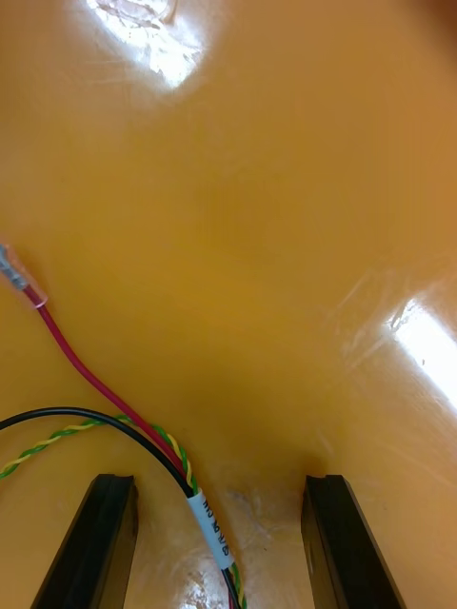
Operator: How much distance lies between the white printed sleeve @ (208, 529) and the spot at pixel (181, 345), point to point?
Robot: 2.0 inches
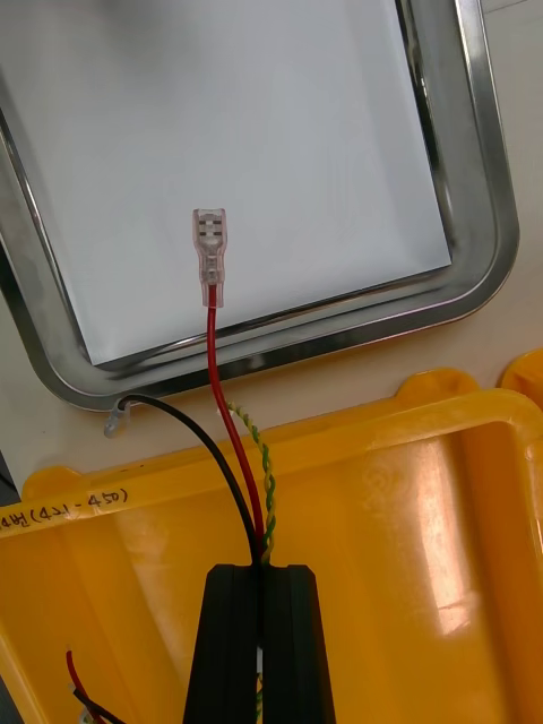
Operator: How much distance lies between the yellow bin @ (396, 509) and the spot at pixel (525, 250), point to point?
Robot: 6.6 inches
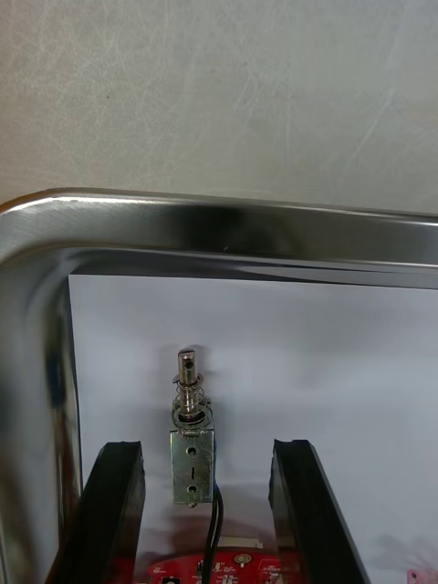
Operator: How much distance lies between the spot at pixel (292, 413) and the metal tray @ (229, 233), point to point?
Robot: 3.1 inches
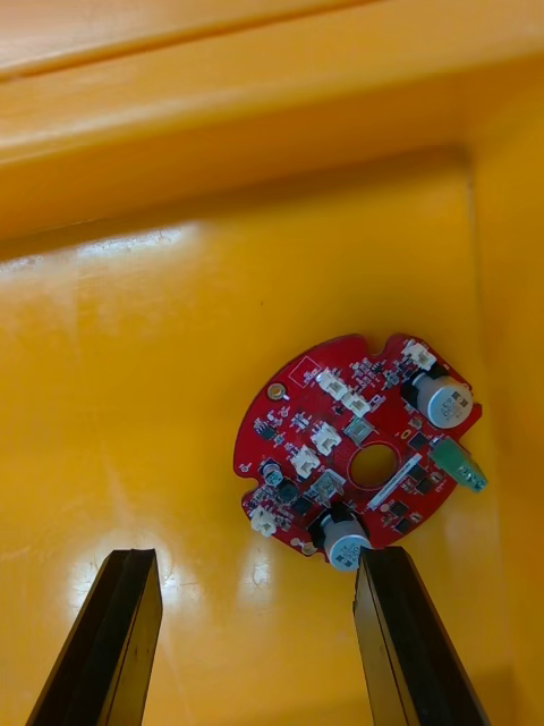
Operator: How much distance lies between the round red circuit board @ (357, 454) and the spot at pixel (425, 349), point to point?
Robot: 1.8 inches
